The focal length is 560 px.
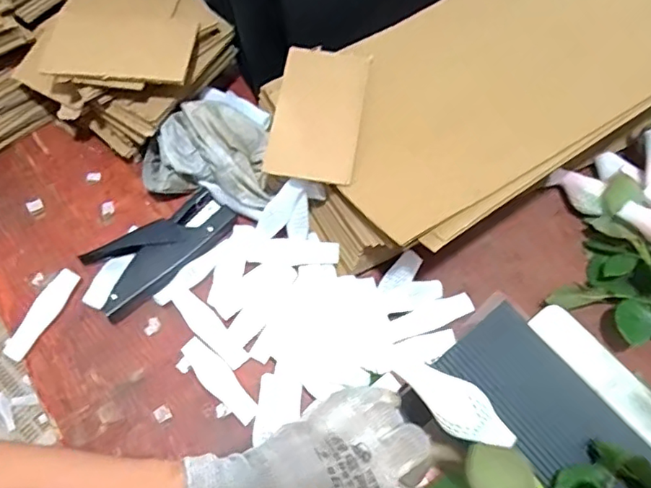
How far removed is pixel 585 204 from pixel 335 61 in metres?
0.290

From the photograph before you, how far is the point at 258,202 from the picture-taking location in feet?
1.830

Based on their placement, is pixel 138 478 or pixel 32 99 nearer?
pixel 138 478

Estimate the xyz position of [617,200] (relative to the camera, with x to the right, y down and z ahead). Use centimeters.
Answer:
(28.0, -4.2, 53.8)

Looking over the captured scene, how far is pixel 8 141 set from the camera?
0.625 meters

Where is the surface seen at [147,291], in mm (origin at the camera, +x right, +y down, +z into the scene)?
(-172, 46, 541)

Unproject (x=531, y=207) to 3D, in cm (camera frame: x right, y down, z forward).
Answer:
(21.9, -3.9, 59.5)

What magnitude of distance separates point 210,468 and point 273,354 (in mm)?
228

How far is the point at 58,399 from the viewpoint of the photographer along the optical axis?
0.514 m

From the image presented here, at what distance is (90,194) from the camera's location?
60.3 centimetres

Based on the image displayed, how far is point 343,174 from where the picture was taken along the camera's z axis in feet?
1.649

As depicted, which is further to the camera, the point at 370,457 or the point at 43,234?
the point at 43,234

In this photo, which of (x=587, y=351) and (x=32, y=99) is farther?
(x=32, y=99)

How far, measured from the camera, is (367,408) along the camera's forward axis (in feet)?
1.129

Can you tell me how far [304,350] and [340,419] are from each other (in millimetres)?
189

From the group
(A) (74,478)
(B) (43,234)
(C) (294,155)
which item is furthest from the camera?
(B) (43,234)

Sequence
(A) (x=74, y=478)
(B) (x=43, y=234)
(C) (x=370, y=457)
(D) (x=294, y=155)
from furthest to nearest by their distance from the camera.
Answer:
(B) (x=43, y=234) > (D) (x=294, y=155) > (C) (x=370, y=457) > (A) (x=74, y=478)

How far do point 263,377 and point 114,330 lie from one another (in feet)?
0.508

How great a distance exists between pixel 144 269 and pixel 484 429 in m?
0.362

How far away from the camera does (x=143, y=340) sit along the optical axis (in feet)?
1.749

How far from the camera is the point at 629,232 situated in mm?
539

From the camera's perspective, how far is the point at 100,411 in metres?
0.510

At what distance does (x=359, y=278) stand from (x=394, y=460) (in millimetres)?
242
